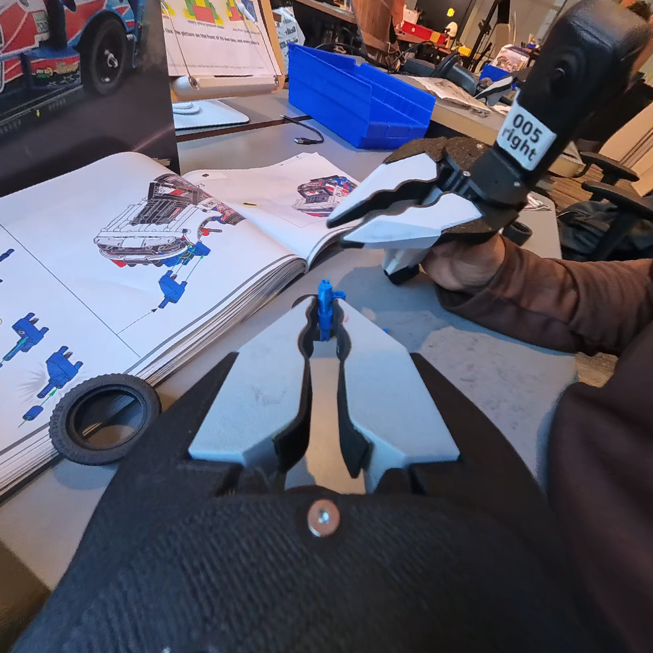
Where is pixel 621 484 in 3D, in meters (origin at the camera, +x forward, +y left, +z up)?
(0.175, -0.189, -0.101)

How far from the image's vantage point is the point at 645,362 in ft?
0.668

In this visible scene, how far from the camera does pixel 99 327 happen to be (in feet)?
0.558

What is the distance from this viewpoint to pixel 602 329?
276 millimetres

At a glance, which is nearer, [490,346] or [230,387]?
[230,387]

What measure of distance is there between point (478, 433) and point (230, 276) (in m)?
0.189

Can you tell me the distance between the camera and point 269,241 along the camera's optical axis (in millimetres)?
245

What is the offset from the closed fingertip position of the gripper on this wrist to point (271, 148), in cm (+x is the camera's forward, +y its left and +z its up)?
(31.4, 9.3, 28.7)

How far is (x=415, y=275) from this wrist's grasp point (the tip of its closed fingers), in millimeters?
207

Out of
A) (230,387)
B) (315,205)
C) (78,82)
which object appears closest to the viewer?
(230,387)

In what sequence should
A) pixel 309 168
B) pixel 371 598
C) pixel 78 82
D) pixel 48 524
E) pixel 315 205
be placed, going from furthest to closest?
pixel 309 168 → pixel 315 205 → pixel 78 82 → pixel 48 524 → pixel 371 598

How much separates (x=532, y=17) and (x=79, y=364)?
25.445 ft

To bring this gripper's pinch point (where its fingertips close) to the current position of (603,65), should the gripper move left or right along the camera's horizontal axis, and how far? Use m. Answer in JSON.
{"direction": "right", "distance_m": 0.141}

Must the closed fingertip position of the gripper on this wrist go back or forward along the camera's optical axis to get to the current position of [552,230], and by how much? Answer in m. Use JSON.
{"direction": "forward", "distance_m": 0.388}

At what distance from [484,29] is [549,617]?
15.668 ft

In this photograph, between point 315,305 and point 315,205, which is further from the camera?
point 315,205

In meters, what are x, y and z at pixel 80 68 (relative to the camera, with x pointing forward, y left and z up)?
(0.216, 0.194, 0.204)

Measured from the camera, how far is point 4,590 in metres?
0.110

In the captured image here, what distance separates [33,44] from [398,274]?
32.8cm

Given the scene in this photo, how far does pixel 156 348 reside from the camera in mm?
171

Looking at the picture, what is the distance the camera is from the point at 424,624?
0.127 ft

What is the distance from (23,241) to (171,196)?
0.345 ft

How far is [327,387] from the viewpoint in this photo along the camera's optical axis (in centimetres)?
20.3

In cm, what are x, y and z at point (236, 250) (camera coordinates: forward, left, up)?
(22.1, 7.2, 6.1)

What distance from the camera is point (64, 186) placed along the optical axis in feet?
0.733

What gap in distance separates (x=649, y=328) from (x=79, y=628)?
35.7 cm

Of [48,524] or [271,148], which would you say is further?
[271,148]
